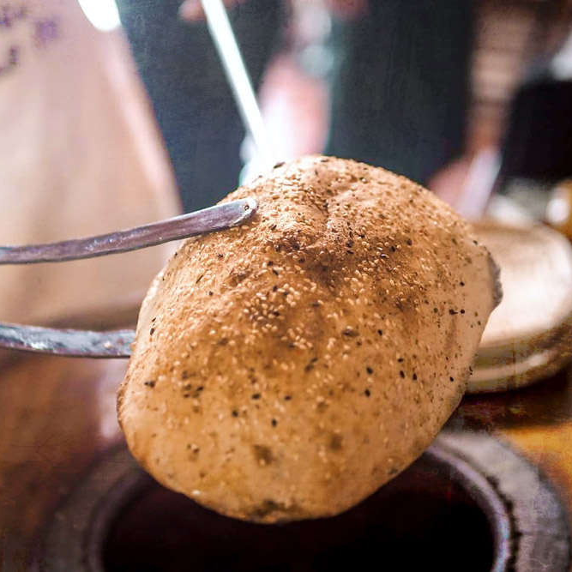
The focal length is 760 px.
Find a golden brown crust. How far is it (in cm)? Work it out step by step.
Location: (306, 344)
Edges: (159, 480), (450, 210)
Size in pixels = sqrt((450 - 159)^2 + (480 - 210)^2) = 397 px
True size ≈ 18.0 cm
Depth = focal length * true size / size in pixels = 760 * 18.0 / 397 = 34.5 cm
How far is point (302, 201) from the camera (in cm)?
38.3
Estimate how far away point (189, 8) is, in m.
0.41
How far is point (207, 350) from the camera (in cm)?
34.1
